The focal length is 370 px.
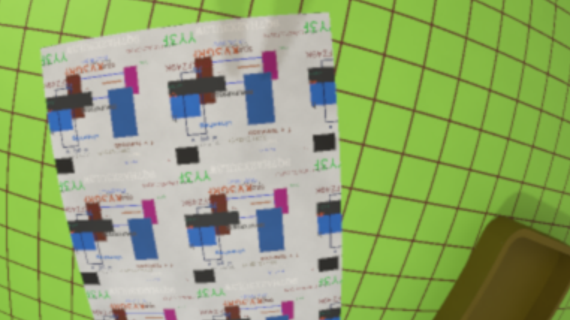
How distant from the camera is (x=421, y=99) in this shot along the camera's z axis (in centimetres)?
26.3

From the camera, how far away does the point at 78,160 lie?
0.798 ft

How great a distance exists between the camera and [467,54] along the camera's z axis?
0.260 metres

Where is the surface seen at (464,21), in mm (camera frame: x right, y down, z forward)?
(142, -104, 254)

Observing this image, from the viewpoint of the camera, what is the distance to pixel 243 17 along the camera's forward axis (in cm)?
23.6

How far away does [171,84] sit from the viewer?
24.0 centimetres

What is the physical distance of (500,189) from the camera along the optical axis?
290 millimetres

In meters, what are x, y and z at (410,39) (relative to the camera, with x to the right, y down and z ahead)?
(0.093, -0.086, 0.253)

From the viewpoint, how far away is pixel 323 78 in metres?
0.251

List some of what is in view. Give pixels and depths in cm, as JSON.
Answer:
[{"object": "tray", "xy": [501, 307], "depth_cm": 31.9}]

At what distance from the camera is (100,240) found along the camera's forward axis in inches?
10.17
